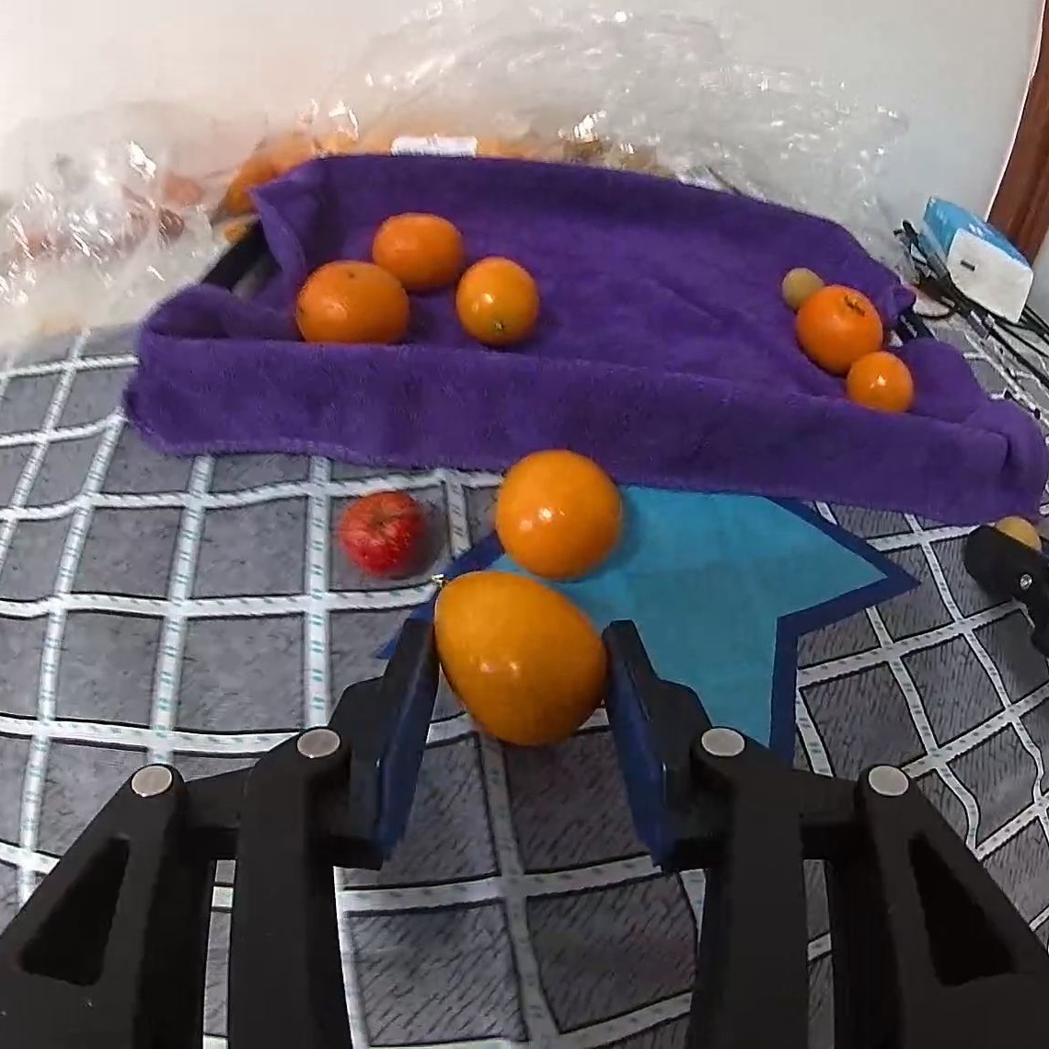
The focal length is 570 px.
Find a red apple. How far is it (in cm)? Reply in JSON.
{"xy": [383, 532], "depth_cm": 13.9}
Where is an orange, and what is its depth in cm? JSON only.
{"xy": [519, 659], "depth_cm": 10.0}
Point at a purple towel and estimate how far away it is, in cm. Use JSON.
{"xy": [620, 369], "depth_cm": 15.4}
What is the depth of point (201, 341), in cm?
15.0
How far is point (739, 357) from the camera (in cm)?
22.4
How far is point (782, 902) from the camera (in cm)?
4.5
